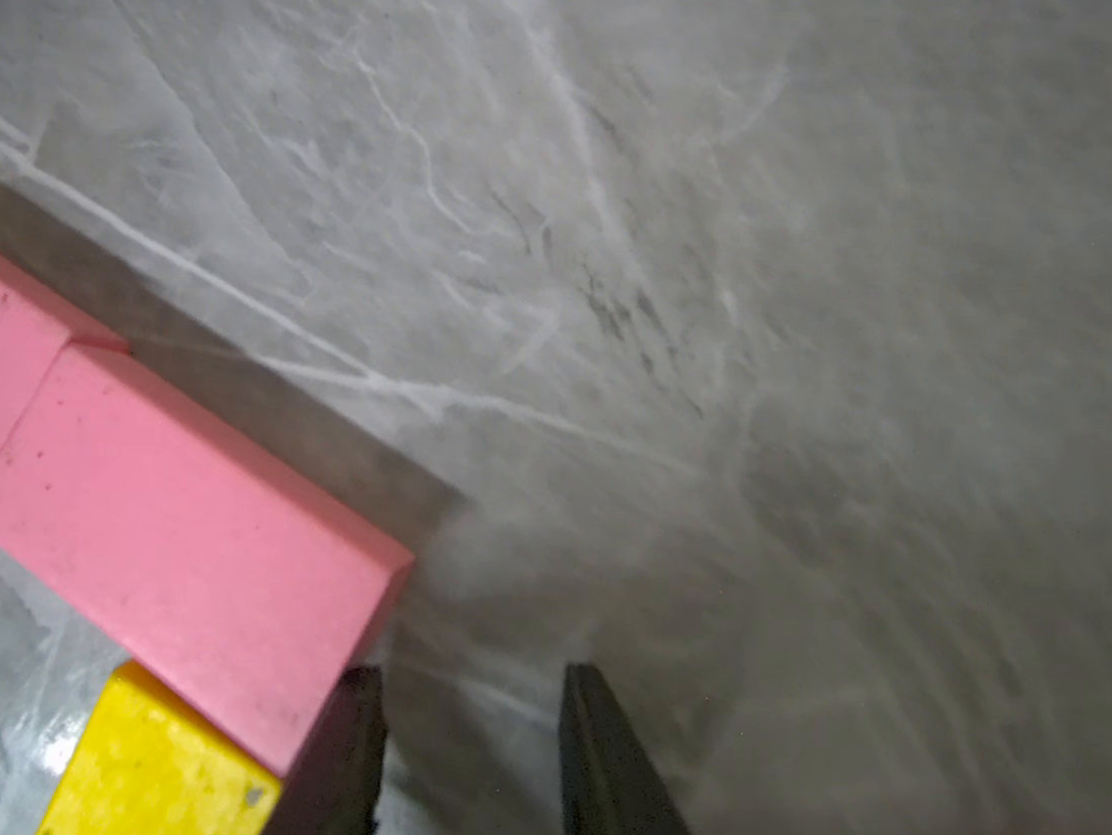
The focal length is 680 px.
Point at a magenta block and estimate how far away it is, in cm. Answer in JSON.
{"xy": [165, 524], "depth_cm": 9.6}
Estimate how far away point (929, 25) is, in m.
0.11
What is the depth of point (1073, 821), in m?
0.09
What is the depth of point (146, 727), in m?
0.09
